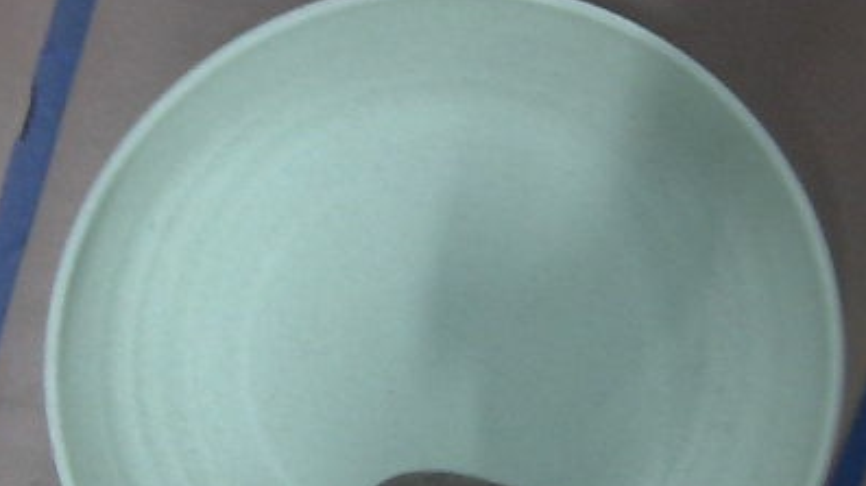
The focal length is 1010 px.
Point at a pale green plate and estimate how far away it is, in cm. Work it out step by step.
Pixel: (454, 223)
Edge pixels: (45, 357), (834, 289)
Size in pixels = √((834 − 45)² + (357 − 289)²) = 792 px
Actual size ≈ 19.8 cm
Distance = focal length × actual size ÷ size in pixels = 1010 × 19.8 ÷ 792 = 25.2 cm
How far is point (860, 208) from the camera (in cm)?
27.8
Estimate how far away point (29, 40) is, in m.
0.267
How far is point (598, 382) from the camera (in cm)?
27.9
